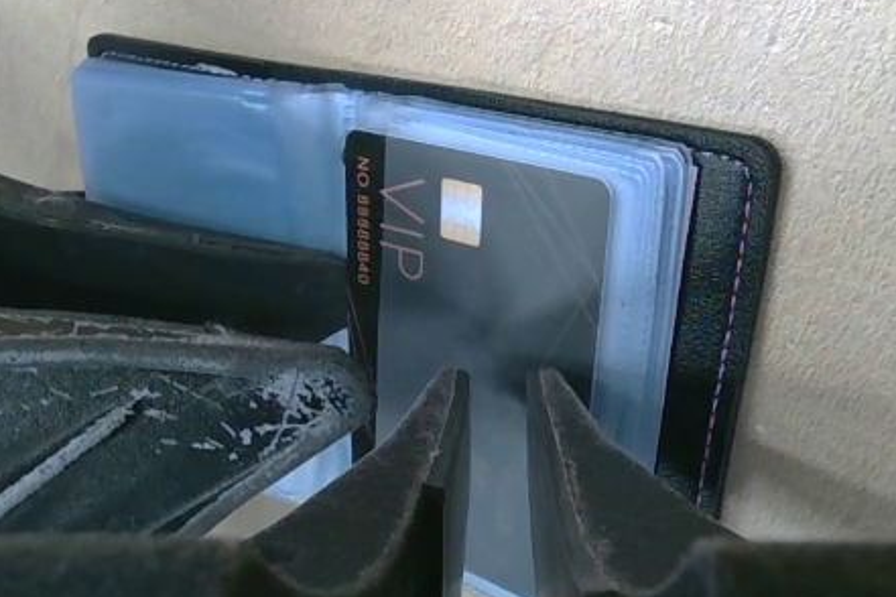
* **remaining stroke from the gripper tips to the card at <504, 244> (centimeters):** 1.8
